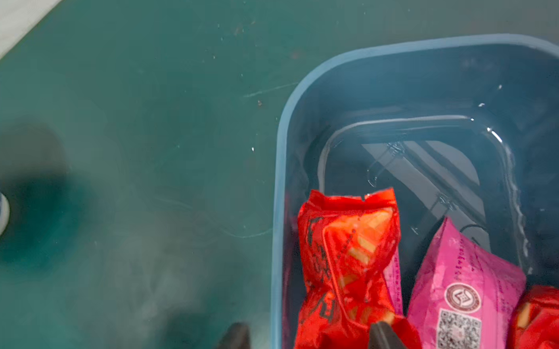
<question>Am I right that the spot at (65, 265) is closer to the camera than the spot at (424, 173), or not? Yes or no?</question>
<answer>No</answer>
<question>i need the depth for the spot at (222, 326)</question>
<answer>19.6 cm</answer>
<question>I want to know how far the spot at (456, 143) is from the camera.</question>
<answer>19.4 cm</answer>
<question>Guess how far the spot at (97, 157) is from the lens.</question>
<answer>26.2 cm</answer>
<question>Is the spot at (429, 292) further away from the camera than the spot at (88, 138)? Yes or no?</question>
<answer>No</answer>
